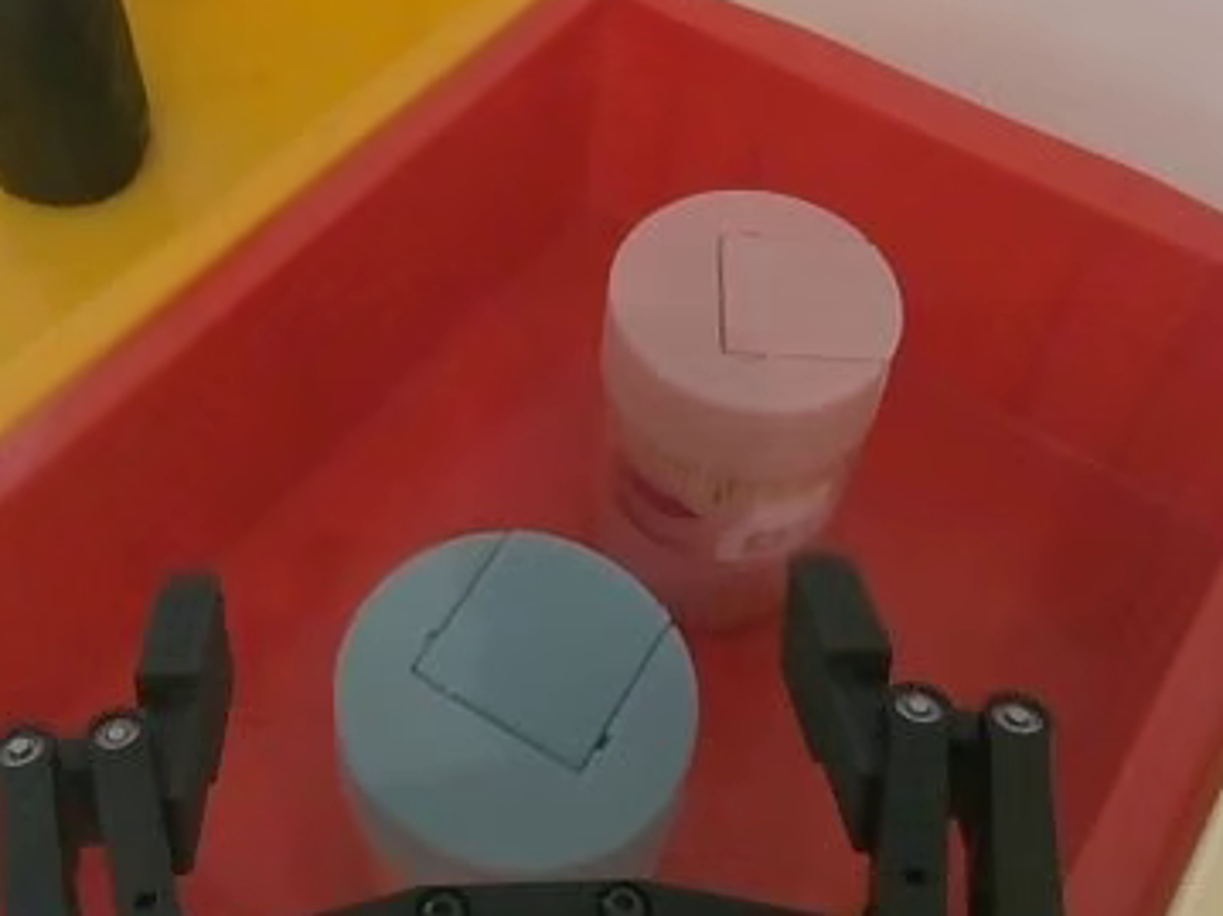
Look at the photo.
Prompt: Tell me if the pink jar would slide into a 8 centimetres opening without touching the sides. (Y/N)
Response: Y.

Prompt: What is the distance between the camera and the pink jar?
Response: 21.8 centimetres.

